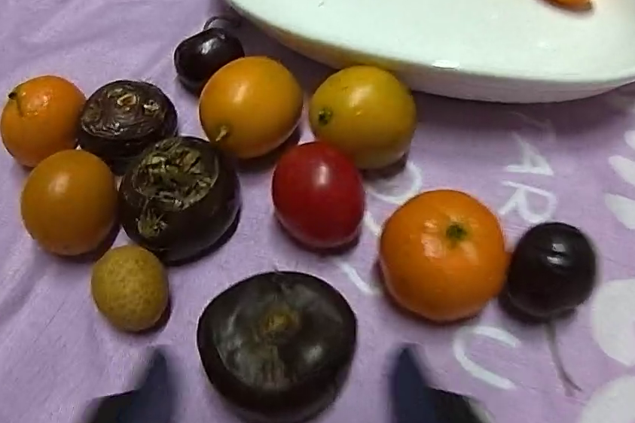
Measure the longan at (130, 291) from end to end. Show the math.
Physical size ≈ 2.7 cm
Edge pixels: (130, 244), (130, 333)
Size in the image = 333 - 244 = 89 px
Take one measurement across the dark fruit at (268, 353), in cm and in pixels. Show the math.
Physical size ≈ 4.0 cm
Edge pixels: (224, 398), (334, 288)
Size in the image = √((334 - 224)² + (398 - 288)²) = 156 px
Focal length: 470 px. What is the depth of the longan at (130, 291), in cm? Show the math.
Depth = focal length · physical size / size in the image = 470 · 2.7 / 89 = 14.3 cm
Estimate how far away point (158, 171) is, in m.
0.148
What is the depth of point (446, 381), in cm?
12.4
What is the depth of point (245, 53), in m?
0.209
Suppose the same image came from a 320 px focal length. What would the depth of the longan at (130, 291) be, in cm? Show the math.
Depth = focal length · physical size / size in the image = 320 · 2.7 / 89 = 9.7 cm
